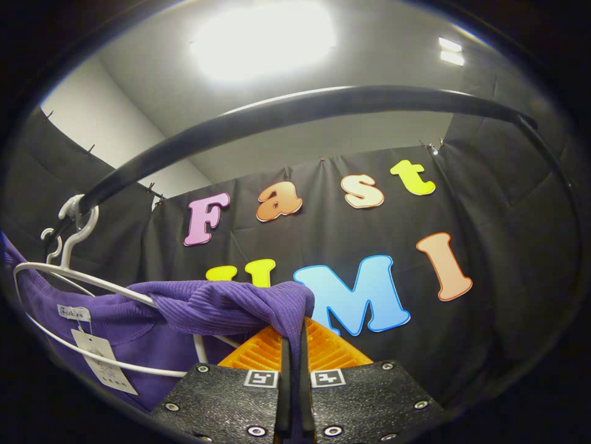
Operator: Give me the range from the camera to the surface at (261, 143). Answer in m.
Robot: 2.212 m
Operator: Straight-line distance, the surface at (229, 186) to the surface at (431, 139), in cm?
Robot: 274.3 cm
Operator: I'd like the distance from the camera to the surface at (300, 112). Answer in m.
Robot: 0.077 m
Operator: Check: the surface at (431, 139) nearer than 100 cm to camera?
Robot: no
